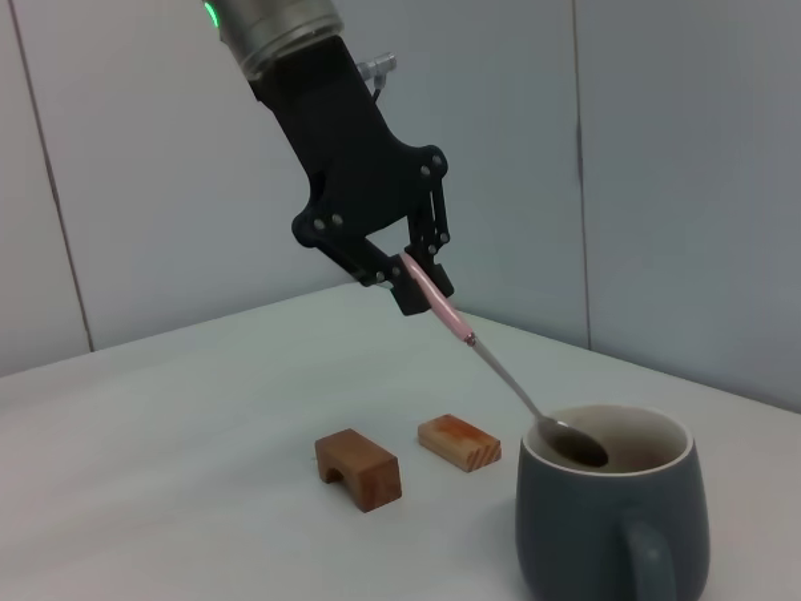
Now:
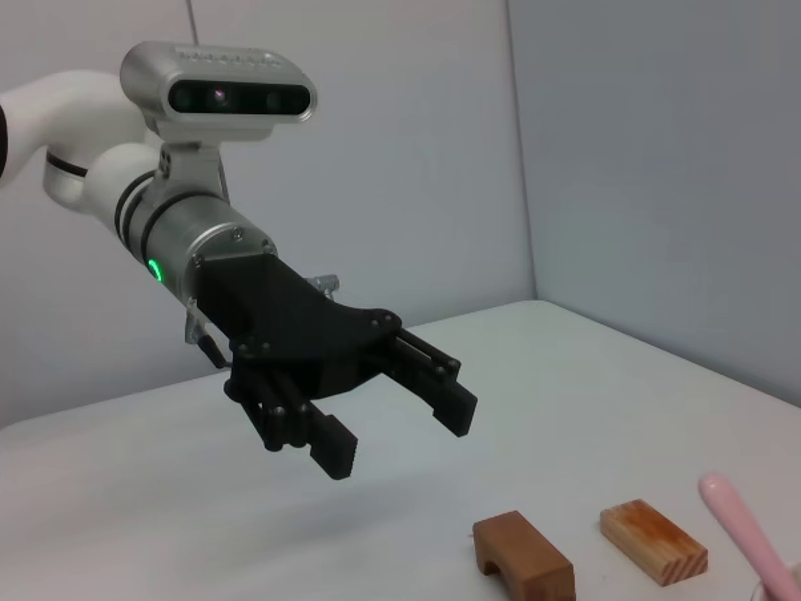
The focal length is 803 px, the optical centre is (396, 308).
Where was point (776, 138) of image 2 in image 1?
[539, 126]
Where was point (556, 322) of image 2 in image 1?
[376, 298]
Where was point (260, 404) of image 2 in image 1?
moved
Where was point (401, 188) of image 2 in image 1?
[227, 181]
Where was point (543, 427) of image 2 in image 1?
[369, 377]
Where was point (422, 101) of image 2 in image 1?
[243, 101]
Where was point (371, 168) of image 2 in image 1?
[198, 162]
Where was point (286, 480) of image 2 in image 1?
[139, 439]
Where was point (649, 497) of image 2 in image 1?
[457, 416]
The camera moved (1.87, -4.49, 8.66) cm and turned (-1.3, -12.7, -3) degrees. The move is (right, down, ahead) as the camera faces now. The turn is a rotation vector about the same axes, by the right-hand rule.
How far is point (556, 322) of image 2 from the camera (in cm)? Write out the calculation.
Same point in image 1: (376, 298)
Lens distortion: small
Without the rotation = (376, 298) rotated by (1.3, 12.7, 3) degrees = (557, 283)
Disparity in y = 283 - 322 = -39 px
Pixels from centre = 283 - 308 = -25 px
Depth = (focal length * move down - pixels from centre * move ahead) / disparity = (803 * (-4.49) - (-25) * 8.66) / (-39) = (-3605.47 - (-216.5)) / (-39) = -3388.97 / (-39) = 86.9 cm
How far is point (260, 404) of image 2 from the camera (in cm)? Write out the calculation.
Same point in image 1: it moved, so can't triangulate
Estimated depth: about 37.4 cm
